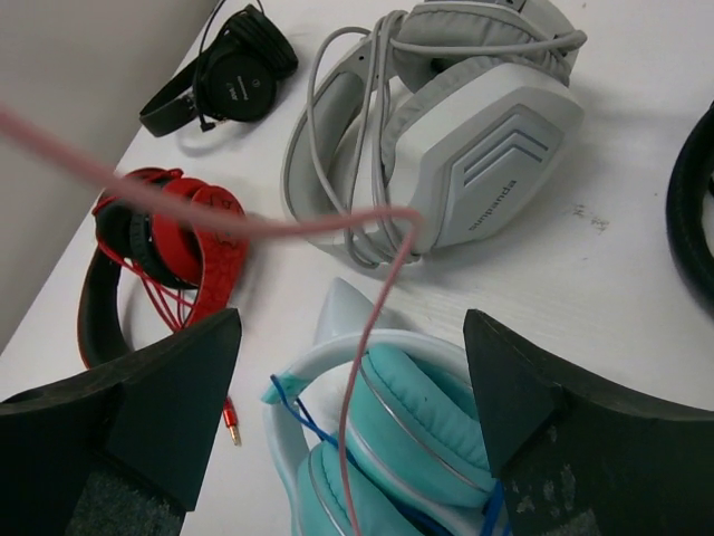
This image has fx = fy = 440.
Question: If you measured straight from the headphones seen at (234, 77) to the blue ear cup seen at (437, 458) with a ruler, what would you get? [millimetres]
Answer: Approximately 375 mm

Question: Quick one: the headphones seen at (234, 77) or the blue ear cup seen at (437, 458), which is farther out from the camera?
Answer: The headphones

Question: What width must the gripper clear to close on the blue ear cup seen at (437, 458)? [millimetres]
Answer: Approximately 69 mm

